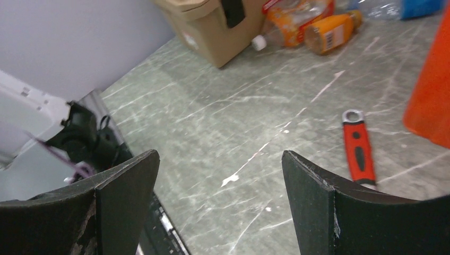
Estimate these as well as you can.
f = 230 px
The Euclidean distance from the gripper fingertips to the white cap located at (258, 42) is 43.0 cm.
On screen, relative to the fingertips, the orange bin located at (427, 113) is higher.
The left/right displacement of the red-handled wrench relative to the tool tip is 20.1 cm to the right.
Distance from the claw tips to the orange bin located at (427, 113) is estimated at 30.7 cm.
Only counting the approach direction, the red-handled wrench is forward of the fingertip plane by 11.3 cm.
